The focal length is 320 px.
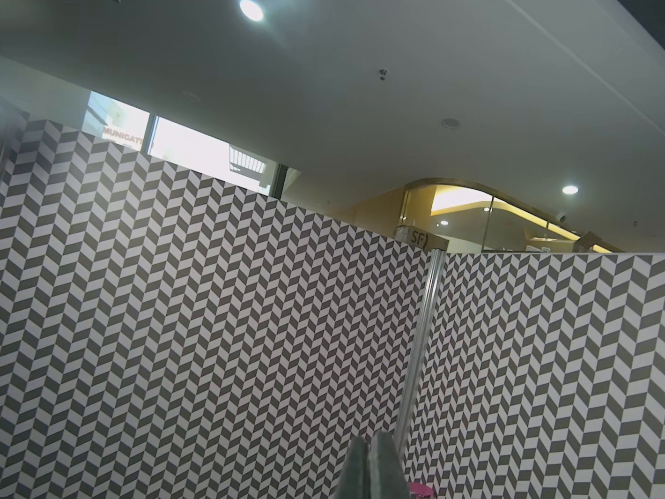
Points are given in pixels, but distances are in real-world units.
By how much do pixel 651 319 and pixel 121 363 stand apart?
956 millimetres

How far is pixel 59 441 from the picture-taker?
647 mm

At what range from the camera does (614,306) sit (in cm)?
48.2

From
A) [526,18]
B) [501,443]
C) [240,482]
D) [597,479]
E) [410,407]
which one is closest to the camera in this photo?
[597,479]

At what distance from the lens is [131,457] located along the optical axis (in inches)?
26.60

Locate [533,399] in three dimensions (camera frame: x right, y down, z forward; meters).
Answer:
(0.390, 0.272, 0.578)

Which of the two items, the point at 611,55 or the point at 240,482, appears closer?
the point at 240,482

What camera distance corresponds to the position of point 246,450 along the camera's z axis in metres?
0.743

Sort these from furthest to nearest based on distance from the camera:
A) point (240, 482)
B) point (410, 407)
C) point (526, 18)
point (526, 18), point (410, 407), point (240, 482)

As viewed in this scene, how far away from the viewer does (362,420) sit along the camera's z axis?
844 mm

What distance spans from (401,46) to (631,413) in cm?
160.8

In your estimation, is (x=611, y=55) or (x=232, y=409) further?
(x=611, y=55)

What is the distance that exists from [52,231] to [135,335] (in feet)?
0.806

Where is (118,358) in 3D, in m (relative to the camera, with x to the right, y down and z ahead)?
(-0.448, 0.215, 0.678)

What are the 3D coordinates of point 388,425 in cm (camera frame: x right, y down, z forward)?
(16.1, 46.9, 86.8)

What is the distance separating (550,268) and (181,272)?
77.6cm

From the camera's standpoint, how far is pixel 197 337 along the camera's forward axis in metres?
0.725

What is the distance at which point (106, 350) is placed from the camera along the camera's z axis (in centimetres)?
67.2

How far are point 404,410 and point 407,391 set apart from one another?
0.169 feet

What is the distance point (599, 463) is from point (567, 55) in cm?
156.3

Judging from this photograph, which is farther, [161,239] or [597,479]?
[161,239]

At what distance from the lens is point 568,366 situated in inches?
20.90

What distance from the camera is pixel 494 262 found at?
719 mm
